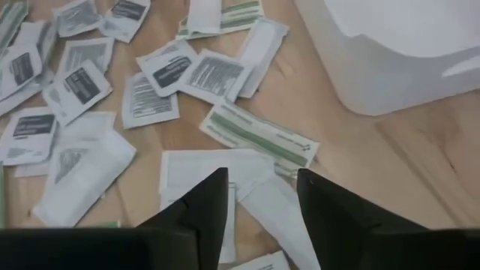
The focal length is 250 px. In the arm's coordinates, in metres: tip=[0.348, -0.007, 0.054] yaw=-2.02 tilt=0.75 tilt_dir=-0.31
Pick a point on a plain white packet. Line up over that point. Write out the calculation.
Plain white packet: at (62, 207)
Where the gripper would land: (274, 197)
Error right in the picture ≈ -0.162 m
Error up in the picture ≈ -0.006 m
Picture right, in the arm's axes = (cos(yaw), sin(yaw)) = (cos(-2.02), sin(-2.02)) = (-0.434, -0.901)
Picture up, in the arm's axes = (-sin(yaw), cos(yaw)) = (0.901, -0.434)
Move = error right × picture right + error up × picture up = -0.162 × (-0.434, -0.901) + (-0.006) × (0.901, -0.434) = (0.065, 0.149) m
New position = tip + move = (0.348, -0.007) + (0.065, 0.149) = (0.413, 0.142) m
Length of the move = √(0.065² + 0.149²) = 0.163 m
Already lined up (within 0.02 m)? 0.163 ≥ 0.02, so no
